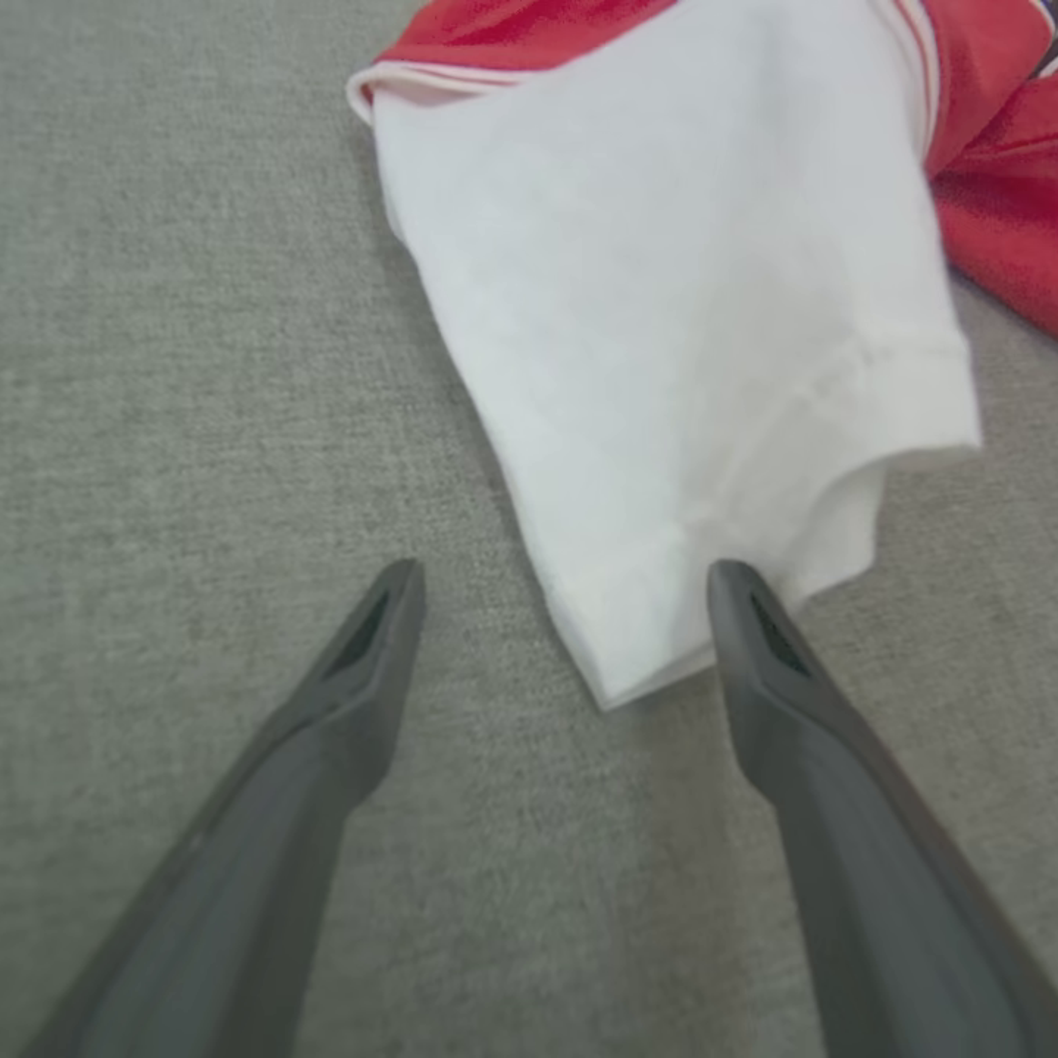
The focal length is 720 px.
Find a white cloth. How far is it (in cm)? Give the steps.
Pixel: (666, 222)
Opposite edges: (473, 398), (945, 279)
Apparent span = sqrt((945 - 473)**2 + (398 - 279)**2) = 487 px
Actual span ~ 6.4 cm
Depth = focal length * actual span / apparent span = 720 * 6.4 / 487 = 9.5 cm
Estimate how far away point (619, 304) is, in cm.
10.5
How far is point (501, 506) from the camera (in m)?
0.106
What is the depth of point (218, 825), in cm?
6.2
